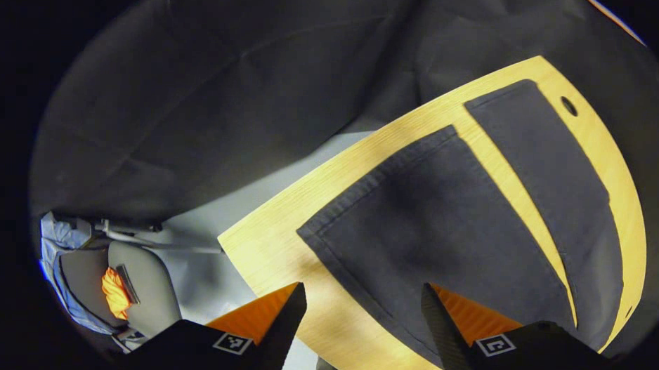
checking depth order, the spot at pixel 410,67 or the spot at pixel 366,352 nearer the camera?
the spot at pixel 366,352

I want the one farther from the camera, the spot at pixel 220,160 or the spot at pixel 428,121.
the spot at pixel 220,160

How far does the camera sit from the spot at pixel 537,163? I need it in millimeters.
219 millimeters

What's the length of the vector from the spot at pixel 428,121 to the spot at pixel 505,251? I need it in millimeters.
198 millimeters

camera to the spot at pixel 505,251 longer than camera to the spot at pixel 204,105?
no

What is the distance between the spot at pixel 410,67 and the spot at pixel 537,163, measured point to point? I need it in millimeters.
668 millimeters

